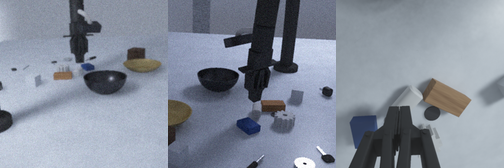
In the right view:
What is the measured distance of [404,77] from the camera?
0.161 metres

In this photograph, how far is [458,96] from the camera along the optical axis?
0.534 feet

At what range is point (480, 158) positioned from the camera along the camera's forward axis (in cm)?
24.0

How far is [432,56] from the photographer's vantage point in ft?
0.520

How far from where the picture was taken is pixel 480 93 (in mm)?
190

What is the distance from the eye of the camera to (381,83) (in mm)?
158

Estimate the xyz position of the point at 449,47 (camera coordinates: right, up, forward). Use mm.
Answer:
(38, 47, 159)

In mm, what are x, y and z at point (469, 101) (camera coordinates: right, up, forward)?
(67, -25, 169)

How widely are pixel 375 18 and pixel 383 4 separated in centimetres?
1.7

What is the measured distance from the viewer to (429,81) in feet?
0.556

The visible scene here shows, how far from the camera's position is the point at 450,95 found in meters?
0.160

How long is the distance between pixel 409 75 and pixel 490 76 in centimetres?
11.9

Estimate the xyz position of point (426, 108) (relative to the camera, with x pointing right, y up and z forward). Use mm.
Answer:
(10, -38, 182)

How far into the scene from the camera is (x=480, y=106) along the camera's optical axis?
0.652ft
